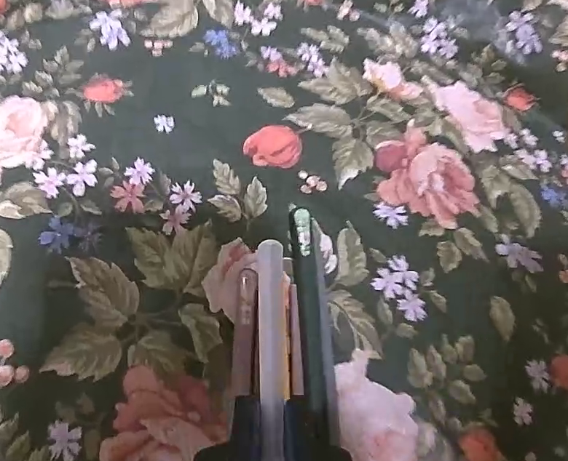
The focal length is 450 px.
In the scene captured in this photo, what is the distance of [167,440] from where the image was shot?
137mm

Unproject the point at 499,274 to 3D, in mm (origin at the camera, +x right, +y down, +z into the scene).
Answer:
(101, 18, 191)

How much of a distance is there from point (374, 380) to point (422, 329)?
3.0cm

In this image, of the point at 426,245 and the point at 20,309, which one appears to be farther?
the point at 426,245

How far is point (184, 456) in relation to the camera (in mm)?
135

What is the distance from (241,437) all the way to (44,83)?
0.649ft

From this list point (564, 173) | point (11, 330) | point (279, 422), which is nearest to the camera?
point (279, 422)

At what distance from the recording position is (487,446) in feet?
0.487

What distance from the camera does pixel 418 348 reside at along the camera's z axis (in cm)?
16.5

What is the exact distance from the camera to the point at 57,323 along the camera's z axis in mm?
147

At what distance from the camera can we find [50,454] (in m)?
0.124

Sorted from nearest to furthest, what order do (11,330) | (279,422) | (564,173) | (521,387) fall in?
(279,422) → (11,330) → (521,387) → (564,173)

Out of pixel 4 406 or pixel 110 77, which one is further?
pixel 110 77

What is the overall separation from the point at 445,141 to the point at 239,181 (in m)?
0.120

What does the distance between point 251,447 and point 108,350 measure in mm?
78

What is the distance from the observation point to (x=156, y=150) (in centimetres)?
19.1

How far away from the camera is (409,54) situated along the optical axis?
0.268 meters

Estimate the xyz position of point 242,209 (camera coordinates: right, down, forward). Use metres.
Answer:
(-0.017, -0.009, 0.185)

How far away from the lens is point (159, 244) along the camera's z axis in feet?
0.558

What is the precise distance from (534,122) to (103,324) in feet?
0.944

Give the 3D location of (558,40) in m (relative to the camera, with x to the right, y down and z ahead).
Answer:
(0.179, -0.133, 0.238)

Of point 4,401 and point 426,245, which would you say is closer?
point 4,401

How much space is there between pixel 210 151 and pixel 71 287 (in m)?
0.084
